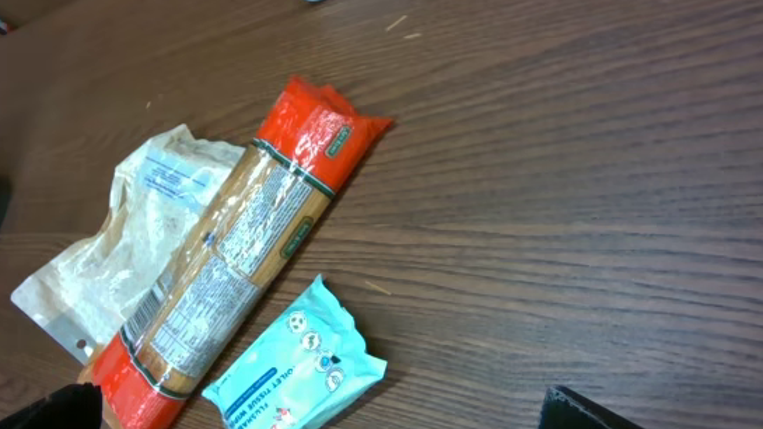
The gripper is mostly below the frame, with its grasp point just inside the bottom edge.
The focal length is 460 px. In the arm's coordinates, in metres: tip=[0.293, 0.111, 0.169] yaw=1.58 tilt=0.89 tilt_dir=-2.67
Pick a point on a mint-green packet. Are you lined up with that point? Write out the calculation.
Mint-green packet: pixel (307, 369)
Spot straight below the gripper: (480, 405)
Offset right in the image ≈ -0.093 m
Offset up in the image ≈ 0.021 m
Image right, in the arm's axes = (cos(yaw), sin(yaw)) = (cos(1.58), sin(1.58)) = (-0.009, 1.000)
Image up, in the arm's axes = (-sin(yaw), cos(yaw)) = (-1.000, -0.009)
Move = offset right · image right + offset up · image up = -0.093 · (-0.009, 1.000) + 0.021 · (-1.000, -0.009) = (-0.020, -0.093) m
New position = tip + move = (0.293, 0.111) + (-0.020, -0.093) = (0.273, 0.018) m
Length of the move = √((-0.020)² + (-0.093)²) = 0.095 m
Lined up (within 0.02 m)? 0.095 ≥ 0.02, so no
